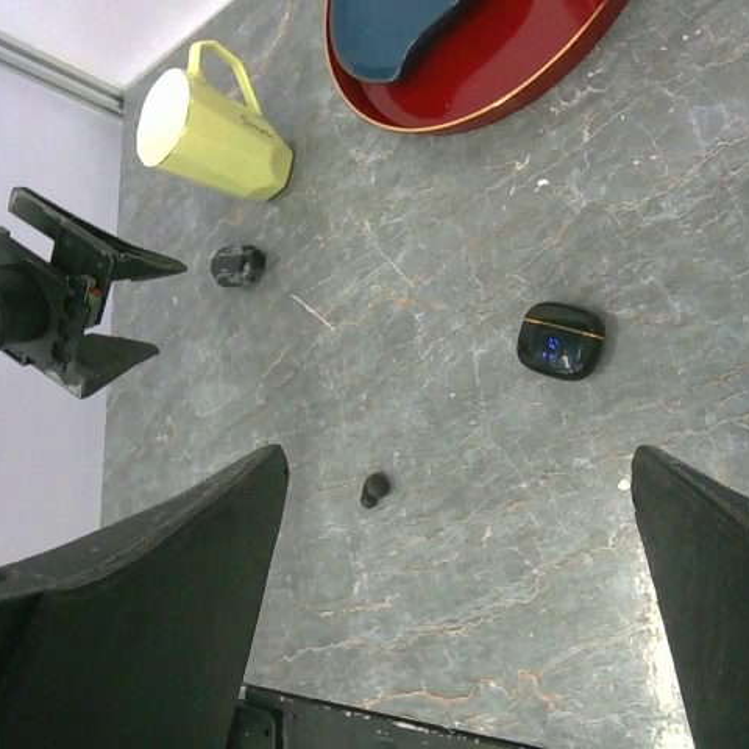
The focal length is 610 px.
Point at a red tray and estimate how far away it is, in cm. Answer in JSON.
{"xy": [507, 50], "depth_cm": 43.0}
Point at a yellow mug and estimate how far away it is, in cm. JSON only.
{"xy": [209, 139], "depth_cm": 48.8}
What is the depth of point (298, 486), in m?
0.510
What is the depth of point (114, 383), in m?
0.724
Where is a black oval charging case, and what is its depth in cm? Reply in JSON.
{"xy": [559, 344], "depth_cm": 35.9}
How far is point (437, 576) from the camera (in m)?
0.416
